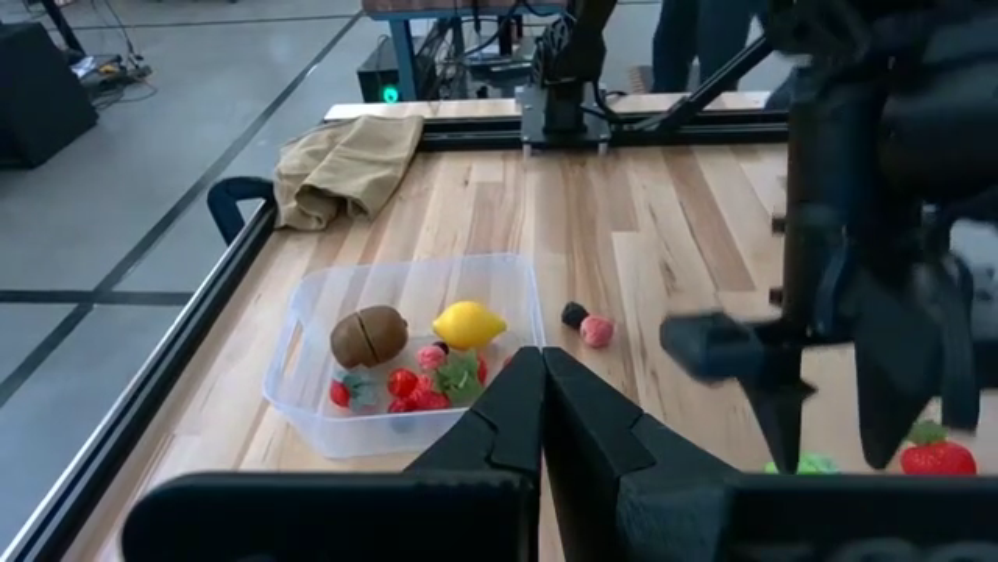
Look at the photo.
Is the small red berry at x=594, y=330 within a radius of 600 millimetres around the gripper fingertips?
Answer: Yes
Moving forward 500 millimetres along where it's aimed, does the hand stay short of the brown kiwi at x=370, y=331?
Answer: No
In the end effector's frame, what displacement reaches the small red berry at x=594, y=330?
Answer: Right by 72 millimetres, down by 138 millimetres and forward by 319 millimetres.
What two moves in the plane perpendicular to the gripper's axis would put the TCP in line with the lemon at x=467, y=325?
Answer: Left by 42 millimetres and down by 122 millimetres.
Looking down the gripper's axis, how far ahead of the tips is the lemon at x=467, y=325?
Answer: About 295 millimetres.
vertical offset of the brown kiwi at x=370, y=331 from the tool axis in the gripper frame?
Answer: Down by 128 millimetres.
